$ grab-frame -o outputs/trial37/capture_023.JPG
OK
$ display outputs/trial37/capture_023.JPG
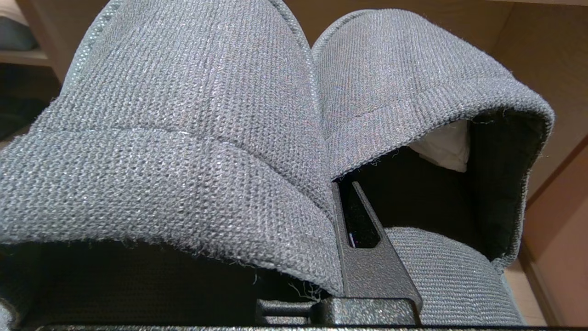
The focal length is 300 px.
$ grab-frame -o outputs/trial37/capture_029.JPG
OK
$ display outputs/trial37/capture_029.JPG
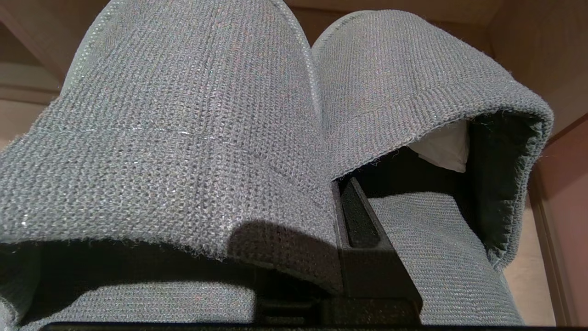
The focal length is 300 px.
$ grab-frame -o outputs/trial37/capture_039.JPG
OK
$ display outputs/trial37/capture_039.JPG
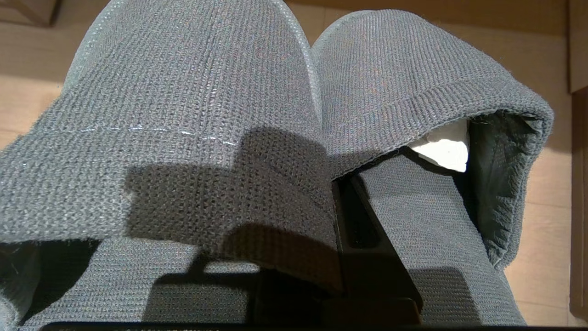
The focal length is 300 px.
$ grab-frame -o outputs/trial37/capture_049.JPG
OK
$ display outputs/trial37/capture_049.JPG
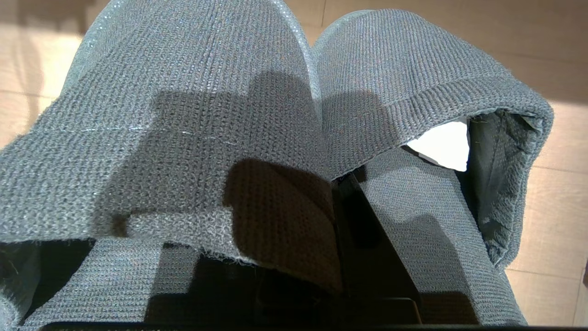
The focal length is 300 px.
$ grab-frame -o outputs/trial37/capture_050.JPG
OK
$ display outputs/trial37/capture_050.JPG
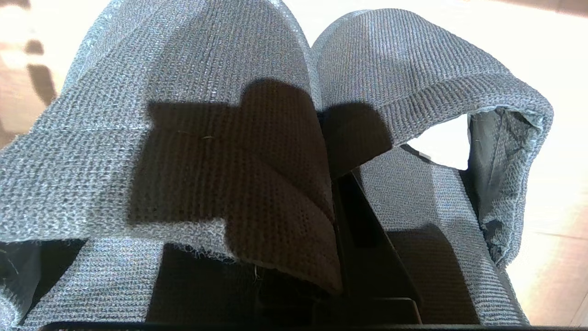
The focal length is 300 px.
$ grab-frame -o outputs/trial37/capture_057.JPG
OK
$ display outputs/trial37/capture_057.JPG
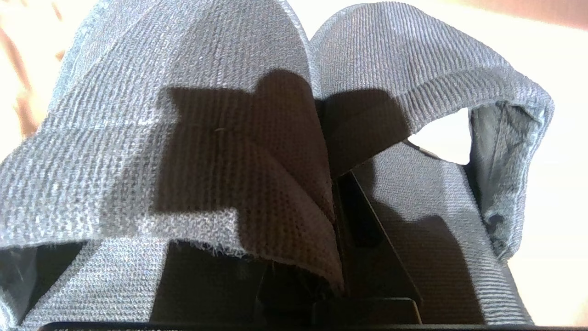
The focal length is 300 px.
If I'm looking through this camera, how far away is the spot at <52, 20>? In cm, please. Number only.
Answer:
40.9
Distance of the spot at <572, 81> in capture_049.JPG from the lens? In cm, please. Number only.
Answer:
51.9
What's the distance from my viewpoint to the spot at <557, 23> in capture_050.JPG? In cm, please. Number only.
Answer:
38.2
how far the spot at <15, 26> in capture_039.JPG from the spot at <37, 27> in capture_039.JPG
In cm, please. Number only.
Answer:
4.8
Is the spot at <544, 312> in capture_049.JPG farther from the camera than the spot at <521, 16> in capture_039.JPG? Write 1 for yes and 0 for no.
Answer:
0
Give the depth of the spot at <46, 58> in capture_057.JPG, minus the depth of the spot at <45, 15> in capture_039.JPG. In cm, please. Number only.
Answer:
-22.5
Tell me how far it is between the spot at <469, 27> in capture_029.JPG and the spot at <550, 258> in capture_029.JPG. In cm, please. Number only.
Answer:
74.0
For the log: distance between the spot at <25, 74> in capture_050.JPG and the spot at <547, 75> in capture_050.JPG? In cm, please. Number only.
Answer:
74.0
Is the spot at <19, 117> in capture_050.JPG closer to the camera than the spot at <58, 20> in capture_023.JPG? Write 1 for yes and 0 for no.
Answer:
1
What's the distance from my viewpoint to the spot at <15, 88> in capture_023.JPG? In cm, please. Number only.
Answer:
120.5
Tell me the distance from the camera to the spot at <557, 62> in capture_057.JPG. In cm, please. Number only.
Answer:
37.9
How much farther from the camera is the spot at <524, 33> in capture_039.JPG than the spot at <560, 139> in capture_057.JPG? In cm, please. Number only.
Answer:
23.5
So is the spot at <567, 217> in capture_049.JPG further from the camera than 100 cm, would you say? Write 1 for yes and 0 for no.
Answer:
0
